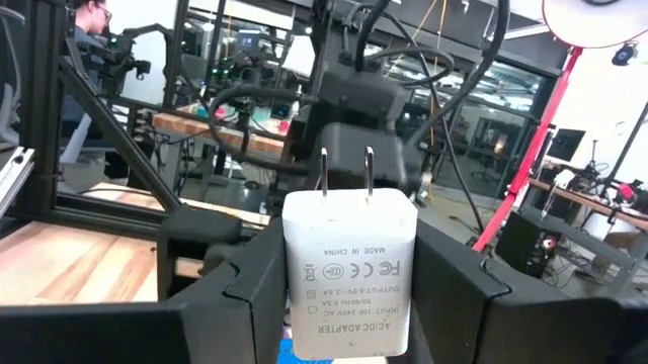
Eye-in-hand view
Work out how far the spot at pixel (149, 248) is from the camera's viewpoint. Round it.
roughly 48 centimetres
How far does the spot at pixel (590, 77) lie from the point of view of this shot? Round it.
roughly 380 centimetres
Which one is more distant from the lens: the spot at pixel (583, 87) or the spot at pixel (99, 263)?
the spot at pixel (583, 87)
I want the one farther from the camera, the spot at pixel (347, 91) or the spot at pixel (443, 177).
the spot at pixel (443, 177)
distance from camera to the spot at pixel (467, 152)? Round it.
roughly 491 centimetres
